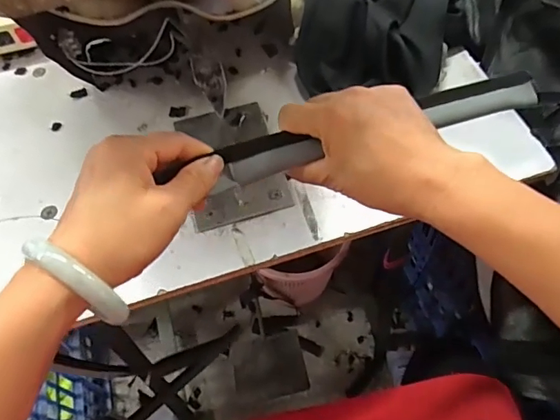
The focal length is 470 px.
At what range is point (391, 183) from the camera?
29.2 cm

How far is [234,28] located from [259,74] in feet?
0.27

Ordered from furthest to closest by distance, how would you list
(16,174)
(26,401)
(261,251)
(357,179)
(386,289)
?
1. (386,289)
2. (16,174)
3. (261,251)
4. (357,179)
5. (26,401)

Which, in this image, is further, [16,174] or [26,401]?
[16,174]

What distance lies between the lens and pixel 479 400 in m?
0.49

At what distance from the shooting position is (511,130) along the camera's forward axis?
469mm

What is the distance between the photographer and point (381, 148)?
0.29 m

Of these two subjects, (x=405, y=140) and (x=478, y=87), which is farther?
(x=478, y=87)

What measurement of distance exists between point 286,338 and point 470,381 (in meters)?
0.40

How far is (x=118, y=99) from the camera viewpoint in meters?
0.54

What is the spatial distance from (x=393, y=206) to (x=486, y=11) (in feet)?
1.32

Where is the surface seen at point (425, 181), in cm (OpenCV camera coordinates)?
(8.9, -1.7, 28.3)

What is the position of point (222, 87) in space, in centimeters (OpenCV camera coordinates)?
(-4.0, -8.7, 33.3)

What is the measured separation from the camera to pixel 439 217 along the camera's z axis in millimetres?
284

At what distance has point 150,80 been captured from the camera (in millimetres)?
555

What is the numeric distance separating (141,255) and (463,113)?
25.7 centimetres

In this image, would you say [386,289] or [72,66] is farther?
[386,289]

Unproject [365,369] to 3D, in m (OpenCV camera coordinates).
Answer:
(0.186, 0.346, 1.032)

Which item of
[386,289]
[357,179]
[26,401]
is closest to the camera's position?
[26,401]

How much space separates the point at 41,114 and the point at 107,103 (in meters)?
0.07

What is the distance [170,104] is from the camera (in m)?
0.52

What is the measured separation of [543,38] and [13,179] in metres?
0.56

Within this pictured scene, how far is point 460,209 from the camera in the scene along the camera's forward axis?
0.28 metres
